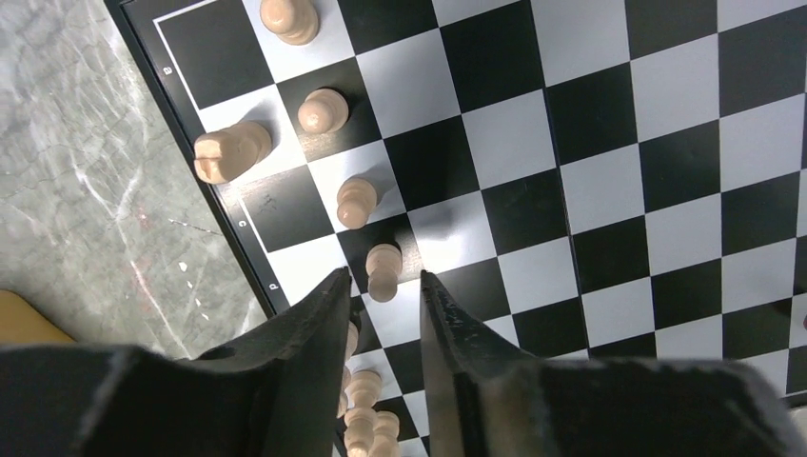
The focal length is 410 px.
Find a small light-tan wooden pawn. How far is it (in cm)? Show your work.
Position in the image: (383, 266)
Opposite edges: (366, 273), (401, 273)
Span in the image = 401 - 366 = 35 px
Real span ≈ 1.5 cm
Depth = focal length × real span / span in the image = 410 × 1.5 / 35 = 17.6 cm
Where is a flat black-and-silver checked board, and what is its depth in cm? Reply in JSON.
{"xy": [609, 190], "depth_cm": 16.9}
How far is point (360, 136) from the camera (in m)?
0.160
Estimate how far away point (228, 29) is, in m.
0.145
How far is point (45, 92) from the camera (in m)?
0.168
